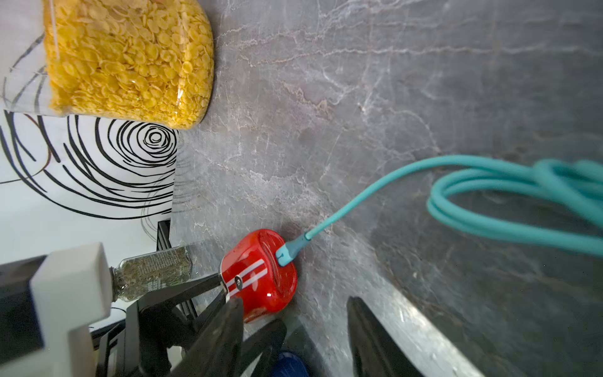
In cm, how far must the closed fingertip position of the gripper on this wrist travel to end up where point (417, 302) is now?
5.6

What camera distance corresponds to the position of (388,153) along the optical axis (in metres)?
0.103

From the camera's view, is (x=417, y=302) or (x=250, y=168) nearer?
(x=417, y=302)

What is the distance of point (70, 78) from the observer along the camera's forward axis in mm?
167

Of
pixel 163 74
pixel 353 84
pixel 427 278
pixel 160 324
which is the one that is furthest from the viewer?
pixel 163 74

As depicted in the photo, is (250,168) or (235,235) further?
(235,235)

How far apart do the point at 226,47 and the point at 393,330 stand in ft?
0.823

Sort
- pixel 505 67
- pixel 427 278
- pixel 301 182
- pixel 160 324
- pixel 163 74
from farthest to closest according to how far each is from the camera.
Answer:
pixel 163 74
pixel 160 324
pixel 301 182
pixel 427 278
pixel 505 67

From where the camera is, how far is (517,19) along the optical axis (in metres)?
0.070

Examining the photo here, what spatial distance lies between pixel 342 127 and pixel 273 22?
100mm

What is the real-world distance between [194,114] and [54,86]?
106mm

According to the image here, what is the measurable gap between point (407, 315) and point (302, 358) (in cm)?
9.7

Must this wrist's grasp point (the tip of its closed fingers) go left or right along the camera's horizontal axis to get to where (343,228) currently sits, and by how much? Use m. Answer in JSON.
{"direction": "right", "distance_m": 0.028}

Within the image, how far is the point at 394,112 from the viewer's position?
10.0cm

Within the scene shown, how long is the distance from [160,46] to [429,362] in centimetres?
28.1

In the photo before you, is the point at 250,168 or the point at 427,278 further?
the point at 250,168

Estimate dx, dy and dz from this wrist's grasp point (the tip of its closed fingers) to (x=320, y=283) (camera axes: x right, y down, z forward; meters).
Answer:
(0.016, 0.009, 0.045)

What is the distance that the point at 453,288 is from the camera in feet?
0.285

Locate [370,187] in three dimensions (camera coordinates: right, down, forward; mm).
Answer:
(40, 0, 111)

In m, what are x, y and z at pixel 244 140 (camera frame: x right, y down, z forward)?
(-0.047, -0.041, 0.197)

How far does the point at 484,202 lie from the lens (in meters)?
0.079

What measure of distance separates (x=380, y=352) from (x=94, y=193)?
19.20 inches

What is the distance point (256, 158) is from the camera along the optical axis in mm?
185

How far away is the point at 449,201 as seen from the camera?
0.086 meters

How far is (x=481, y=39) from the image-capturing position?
3.01 inches

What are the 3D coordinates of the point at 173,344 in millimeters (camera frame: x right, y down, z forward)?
(-102, 123, 178)

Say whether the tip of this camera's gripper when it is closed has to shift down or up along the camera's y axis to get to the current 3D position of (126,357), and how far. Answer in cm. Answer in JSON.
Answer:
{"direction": "down", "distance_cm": 4.7}
